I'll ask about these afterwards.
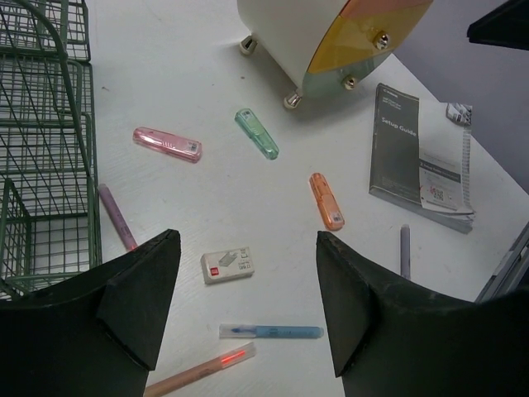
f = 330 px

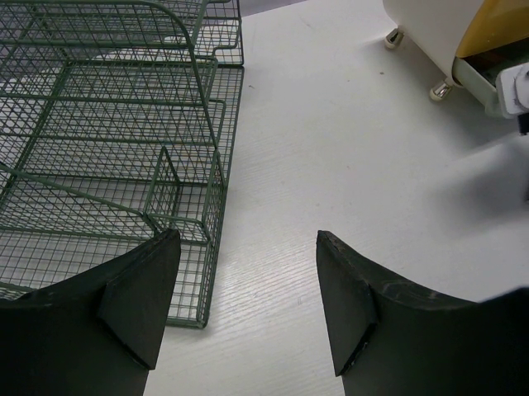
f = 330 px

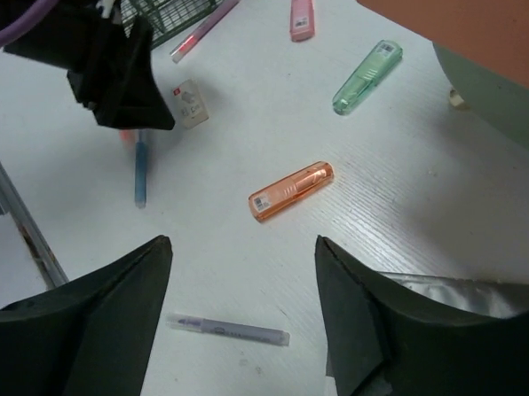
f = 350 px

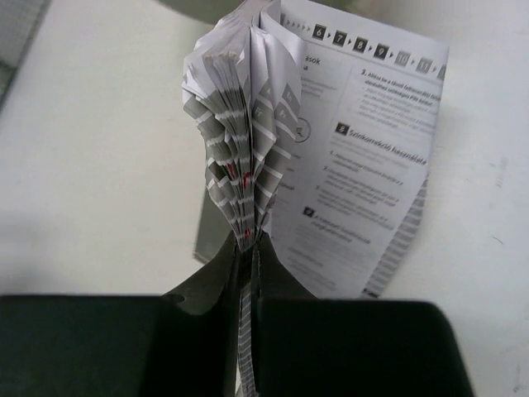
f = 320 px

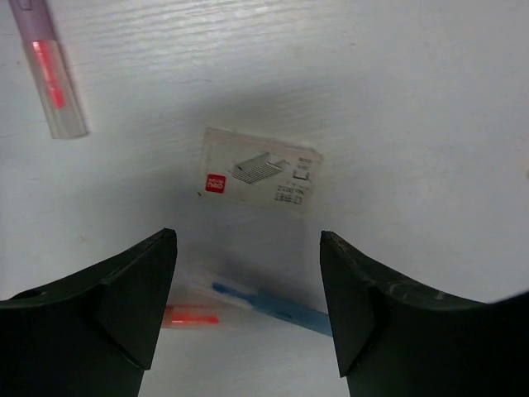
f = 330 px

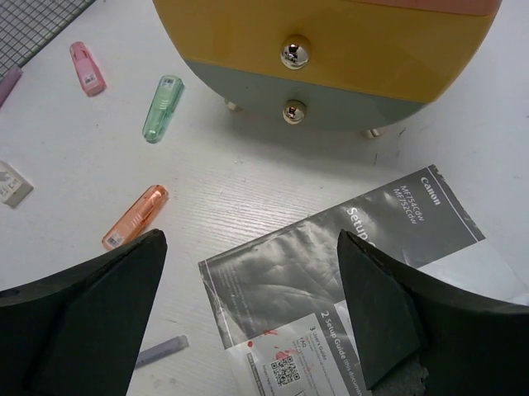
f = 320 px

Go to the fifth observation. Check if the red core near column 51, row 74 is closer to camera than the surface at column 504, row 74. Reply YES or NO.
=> YES
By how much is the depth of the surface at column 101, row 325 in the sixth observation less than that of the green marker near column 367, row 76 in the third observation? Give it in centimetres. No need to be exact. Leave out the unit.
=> 25
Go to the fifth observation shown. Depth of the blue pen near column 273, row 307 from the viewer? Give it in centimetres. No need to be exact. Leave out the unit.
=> 19
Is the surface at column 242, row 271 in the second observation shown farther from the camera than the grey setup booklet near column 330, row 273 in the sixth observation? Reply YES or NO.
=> YES
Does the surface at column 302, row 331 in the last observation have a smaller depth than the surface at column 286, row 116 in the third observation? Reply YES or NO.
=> YES
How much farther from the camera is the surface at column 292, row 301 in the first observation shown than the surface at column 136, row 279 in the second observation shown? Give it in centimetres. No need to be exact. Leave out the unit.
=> 28
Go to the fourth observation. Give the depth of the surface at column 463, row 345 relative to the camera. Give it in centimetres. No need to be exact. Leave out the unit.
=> 27
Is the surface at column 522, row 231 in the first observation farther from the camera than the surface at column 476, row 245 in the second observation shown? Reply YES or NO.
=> YES
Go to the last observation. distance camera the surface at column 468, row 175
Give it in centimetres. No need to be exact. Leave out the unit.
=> 33
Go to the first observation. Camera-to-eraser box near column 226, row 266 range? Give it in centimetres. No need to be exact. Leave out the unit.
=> 36
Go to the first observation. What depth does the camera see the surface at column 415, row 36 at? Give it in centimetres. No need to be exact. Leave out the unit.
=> 70
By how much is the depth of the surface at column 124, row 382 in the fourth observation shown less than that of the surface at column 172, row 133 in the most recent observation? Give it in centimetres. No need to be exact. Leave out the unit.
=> 35
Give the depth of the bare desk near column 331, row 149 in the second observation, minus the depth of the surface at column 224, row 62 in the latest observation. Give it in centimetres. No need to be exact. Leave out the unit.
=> 17
